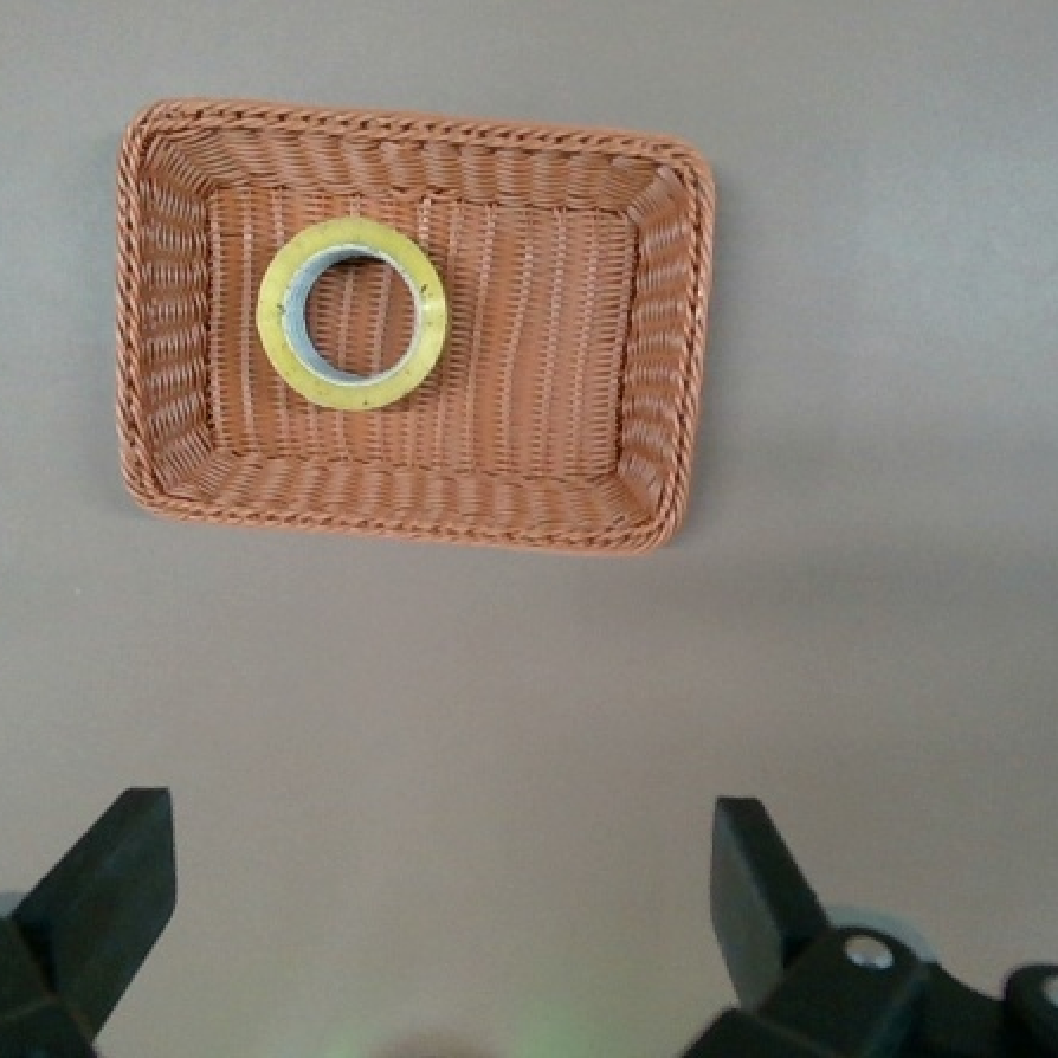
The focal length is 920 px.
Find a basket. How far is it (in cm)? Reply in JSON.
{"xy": [663, 323], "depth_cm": 56.0}
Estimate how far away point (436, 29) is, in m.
0.57
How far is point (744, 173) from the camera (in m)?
0.58
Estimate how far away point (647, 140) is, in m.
0.52
